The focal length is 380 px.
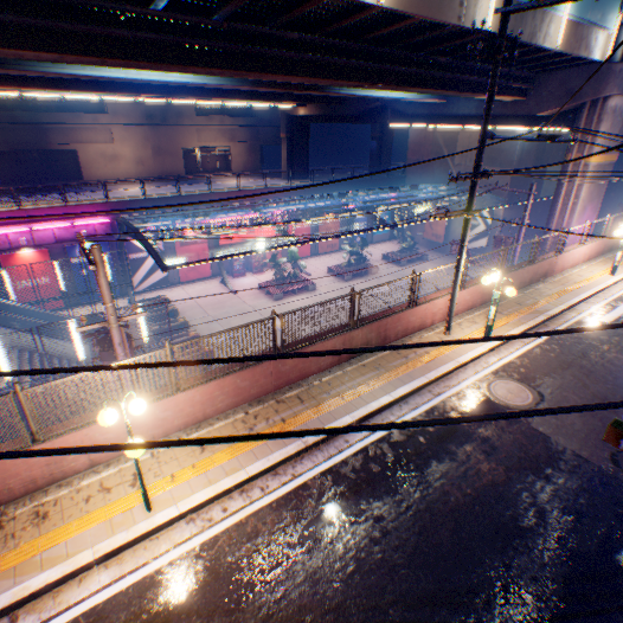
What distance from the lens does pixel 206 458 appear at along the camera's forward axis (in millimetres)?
8095

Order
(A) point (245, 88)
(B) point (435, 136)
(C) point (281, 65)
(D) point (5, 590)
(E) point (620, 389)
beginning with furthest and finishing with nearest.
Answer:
(B) point (435, 136), (A) point (245, 88), (C) point (281, 65), (E) point (620, 389), (D) point (5, 590)

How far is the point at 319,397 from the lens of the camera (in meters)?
9.86

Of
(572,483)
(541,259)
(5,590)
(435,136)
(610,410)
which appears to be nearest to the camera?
(5,590)

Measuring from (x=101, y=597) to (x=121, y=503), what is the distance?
1462mm

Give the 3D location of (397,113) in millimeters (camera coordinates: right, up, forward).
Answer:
(6957, 16018, 29936)

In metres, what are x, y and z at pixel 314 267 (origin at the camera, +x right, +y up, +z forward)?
(0.33, 4.26, 35.96)

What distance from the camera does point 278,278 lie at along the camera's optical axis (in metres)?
29.9

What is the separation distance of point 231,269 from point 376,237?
57.9 feet

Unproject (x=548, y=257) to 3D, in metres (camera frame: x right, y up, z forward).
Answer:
(10.71, 2.44, 16.72)

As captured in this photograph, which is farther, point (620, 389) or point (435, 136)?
point (435, 136)

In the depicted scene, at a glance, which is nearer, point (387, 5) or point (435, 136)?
point (387, 5)

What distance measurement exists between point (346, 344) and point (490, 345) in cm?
496

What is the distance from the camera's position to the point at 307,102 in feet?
102

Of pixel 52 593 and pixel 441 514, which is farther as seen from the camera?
pixel 441 514

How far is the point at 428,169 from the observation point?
39.1 m

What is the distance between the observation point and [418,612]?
19.0 feet

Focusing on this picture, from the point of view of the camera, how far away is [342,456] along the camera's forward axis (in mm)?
8416

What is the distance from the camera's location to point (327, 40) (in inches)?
502

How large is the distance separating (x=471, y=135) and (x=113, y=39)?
32.9m

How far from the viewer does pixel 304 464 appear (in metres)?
8.21

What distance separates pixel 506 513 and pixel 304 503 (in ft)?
12.6

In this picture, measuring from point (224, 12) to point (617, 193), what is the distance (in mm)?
64941
